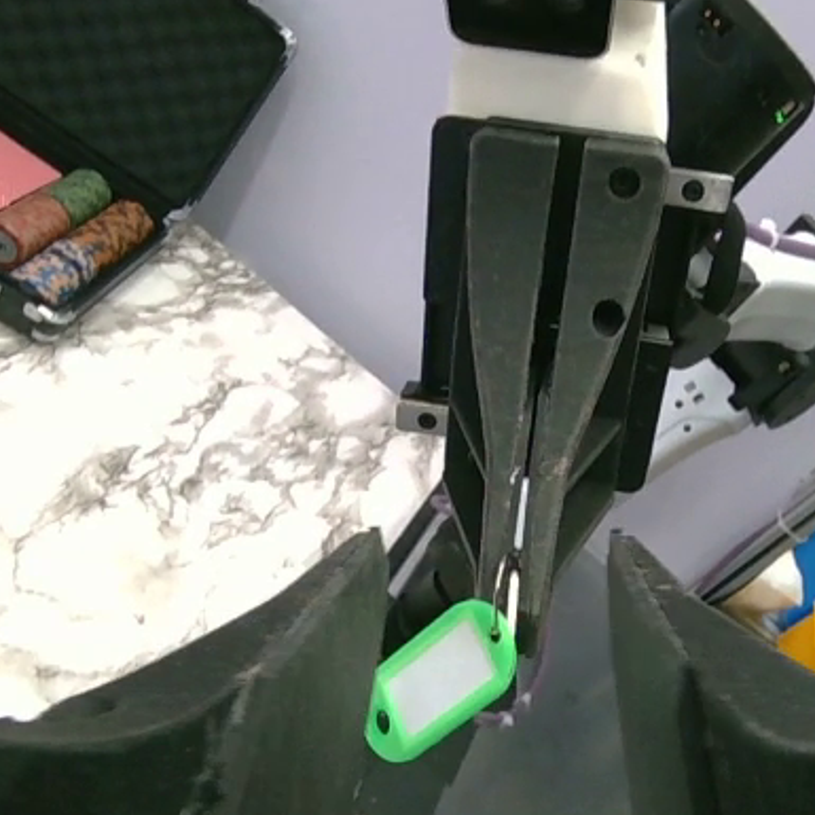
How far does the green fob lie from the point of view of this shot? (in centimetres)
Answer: About 17.7 cm.
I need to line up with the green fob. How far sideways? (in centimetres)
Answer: Left by 1.0 cm.
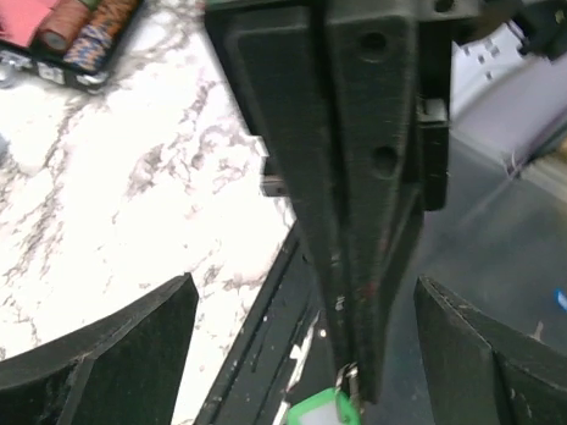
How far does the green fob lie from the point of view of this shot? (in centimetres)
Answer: About 16.0 cm.
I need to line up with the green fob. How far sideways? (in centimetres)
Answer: Right by 0.6 cm.
